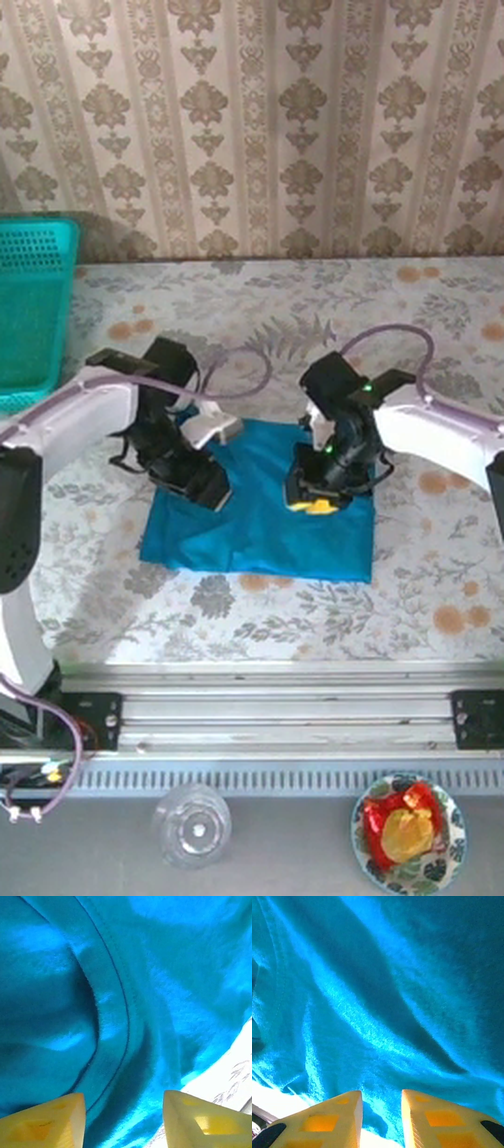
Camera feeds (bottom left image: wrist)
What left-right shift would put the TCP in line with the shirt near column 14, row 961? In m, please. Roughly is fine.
0.05 m to the left.
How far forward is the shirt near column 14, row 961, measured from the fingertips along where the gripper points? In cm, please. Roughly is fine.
3 cm.
